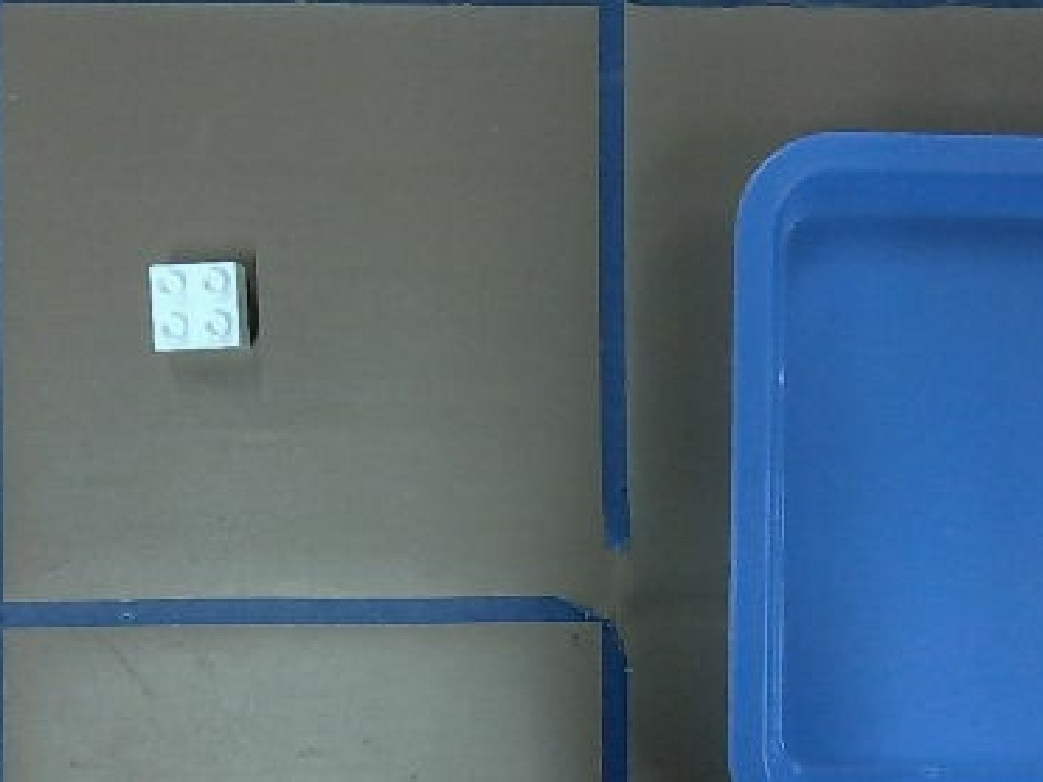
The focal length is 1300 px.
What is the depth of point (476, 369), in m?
0.51
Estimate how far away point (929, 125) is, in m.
0.51
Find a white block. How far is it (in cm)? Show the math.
Location: (195, 299)
Edges: (153, 306), (243, 306)
Span in the image = 243 - 153 = 90 px
Actual span ≈ 3.4 cm
Depth = focal length × actual span / span in the image = 1300 × 3.4 / 90 = 49.1 cm
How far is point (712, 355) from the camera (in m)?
0.51
